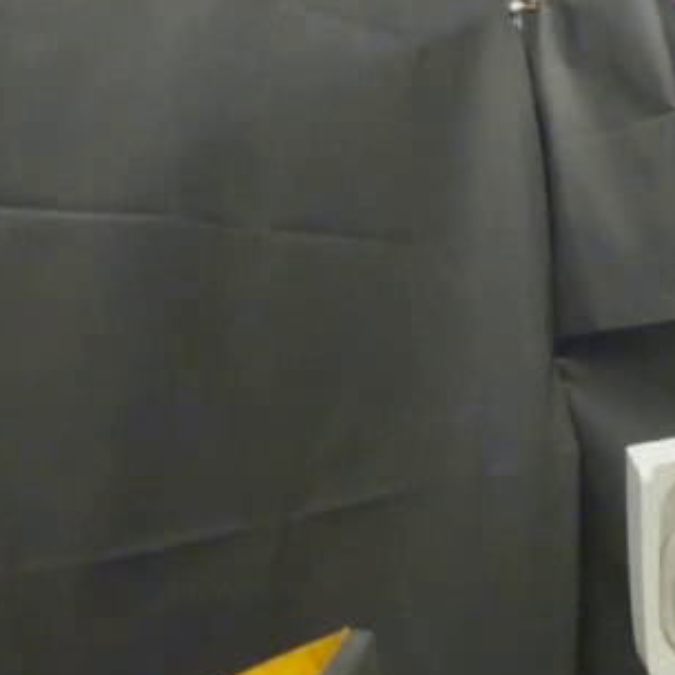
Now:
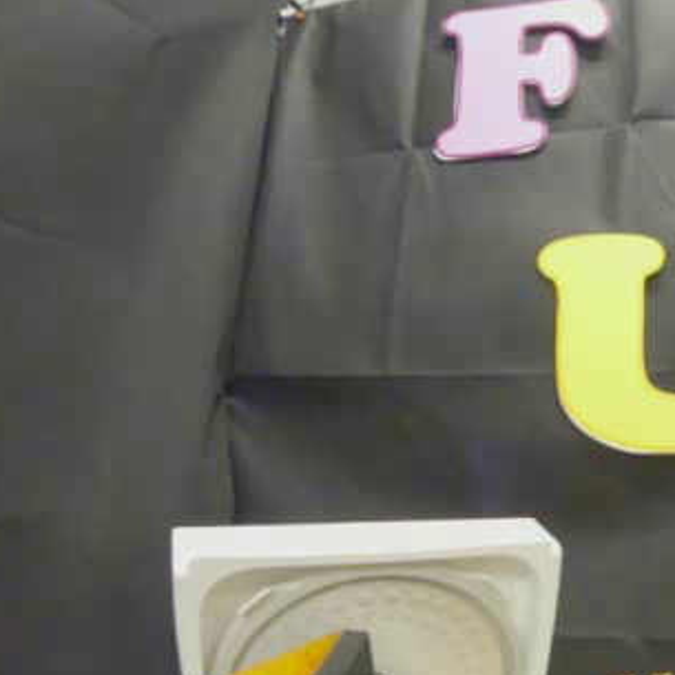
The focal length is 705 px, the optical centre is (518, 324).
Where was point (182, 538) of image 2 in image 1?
[637, 452]
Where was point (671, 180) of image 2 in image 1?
out of view
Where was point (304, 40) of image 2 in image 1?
[545, 28]
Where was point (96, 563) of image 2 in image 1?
[465, 524]
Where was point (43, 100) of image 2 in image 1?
[337, 122]
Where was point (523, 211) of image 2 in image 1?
out of view
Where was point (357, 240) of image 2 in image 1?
[654, 198]
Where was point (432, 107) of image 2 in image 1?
out of view
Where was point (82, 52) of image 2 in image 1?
[356, 73]
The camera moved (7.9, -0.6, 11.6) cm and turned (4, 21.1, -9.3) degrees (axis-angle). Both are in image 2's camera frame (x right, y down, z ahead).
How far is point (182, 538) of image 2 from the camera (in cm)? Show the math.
In image 1: (637, 452)
Lens distortion: too large to triangulate
Estimated depth ≈ 36.2 cm
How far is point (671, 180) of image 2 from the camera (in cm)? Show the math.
In image 1: out of view, so can't triangulate
Estimated depth ≈ 96.3 cm
